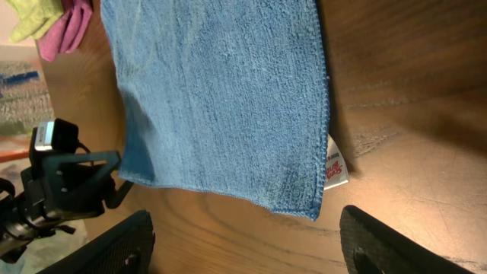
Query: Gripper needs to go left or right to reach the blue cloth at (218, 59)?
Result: left
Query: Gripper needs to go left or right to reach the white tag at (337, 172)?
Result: right
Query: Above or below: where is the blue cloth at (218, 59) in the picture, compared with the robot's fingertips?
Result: above
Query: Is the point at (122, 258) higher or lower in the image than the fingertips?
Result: lower
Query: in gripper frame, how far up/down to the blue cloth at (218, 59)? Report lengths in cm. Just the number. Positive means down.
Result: -4.5
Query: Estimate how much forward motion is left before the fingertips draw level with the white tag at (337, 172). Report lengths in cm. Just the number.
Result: 5.2
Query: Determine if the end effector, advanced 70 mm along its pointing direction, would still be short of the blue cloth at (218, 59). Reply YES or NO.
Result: YES
